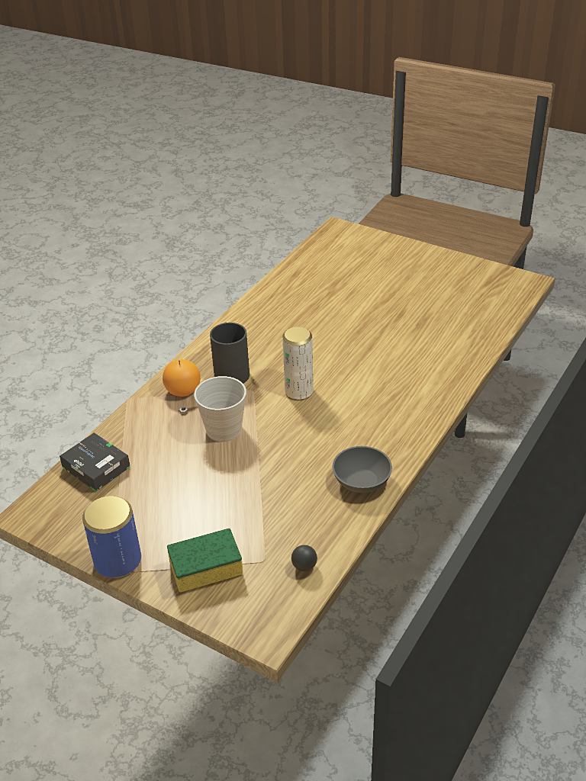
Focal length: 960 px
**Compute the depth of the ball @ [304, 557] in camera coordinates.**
4.7 feet

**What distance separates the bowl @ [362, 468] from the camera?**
5.3 feet

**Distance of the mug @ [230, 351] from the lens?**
5.7 feet

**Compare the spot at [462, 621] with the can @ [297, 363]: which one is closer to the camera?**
the spot at [462, 621]

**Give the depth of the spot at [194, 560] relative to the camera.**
4.7 feet

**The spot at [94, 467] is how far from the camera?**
5.3 feet

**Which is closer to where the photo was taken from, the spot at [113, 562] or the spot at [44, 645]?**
the spot at [113, 562]

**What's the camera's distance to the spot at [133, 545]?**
4.7 feet

